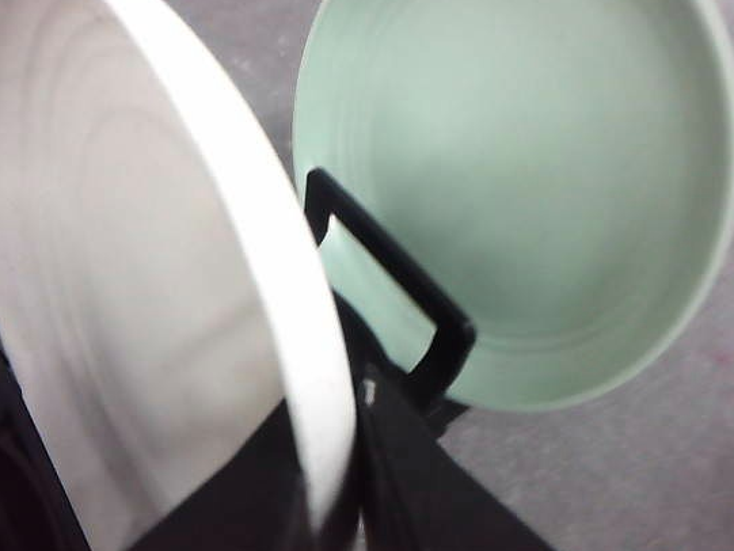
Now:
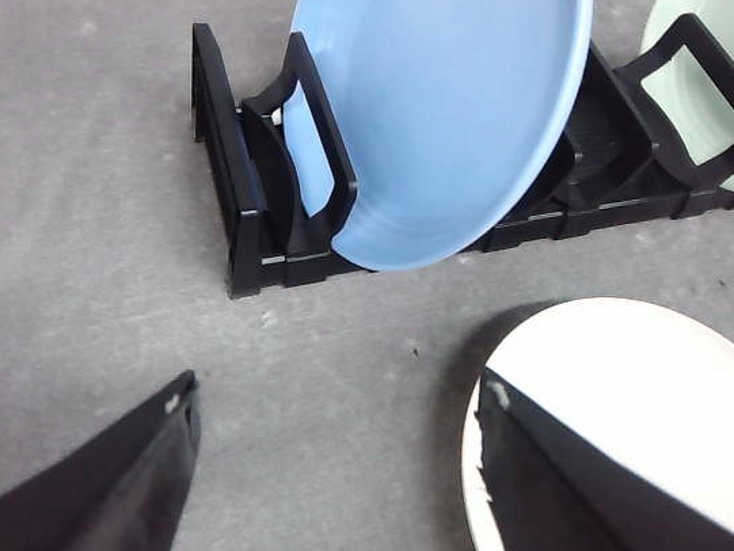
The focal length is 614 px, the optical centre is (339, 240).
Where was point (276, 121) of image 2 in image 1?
out of view
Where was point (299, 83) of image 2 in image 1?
out of view
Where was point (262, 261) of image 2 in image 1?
out of view
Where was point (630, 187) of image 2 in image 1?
hidden
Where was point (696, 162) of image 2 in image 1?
[406, 367]
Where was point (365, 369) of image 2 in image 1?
out of view
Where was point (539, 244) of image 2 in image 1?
out of view
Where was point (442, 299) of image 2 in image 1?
out of view
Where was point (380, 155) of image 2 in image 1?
out of view
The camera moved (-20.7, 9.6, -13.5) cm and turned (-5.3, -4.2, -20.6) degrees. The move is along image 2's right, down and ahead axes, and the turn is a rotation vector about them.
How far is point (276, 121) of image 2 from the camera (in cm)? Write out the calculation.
In image 1: out of view, so can't triangulate
Depth by eye ~ 36.7 cm
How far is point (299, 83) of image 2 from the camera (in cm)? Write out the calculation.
In image 1: out of view, so can't triangulate
Depth by eye ~ 34.2 cm
